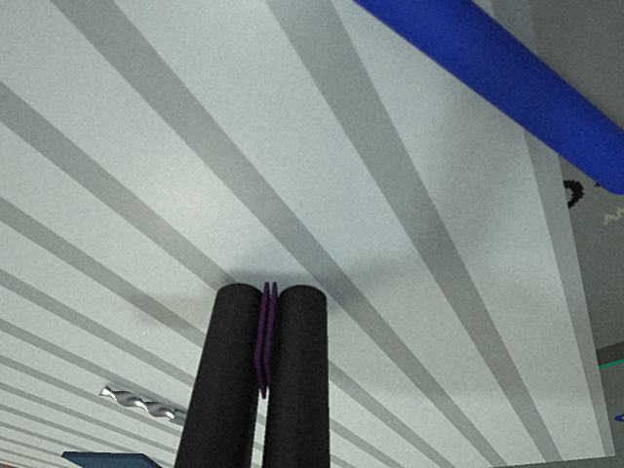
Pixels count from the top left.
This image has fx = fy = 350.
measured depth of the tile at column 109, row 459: 22.7cm
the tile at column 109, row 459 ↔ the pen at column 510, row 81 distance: 29.0cm
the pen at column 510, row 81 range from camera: 5.1cm
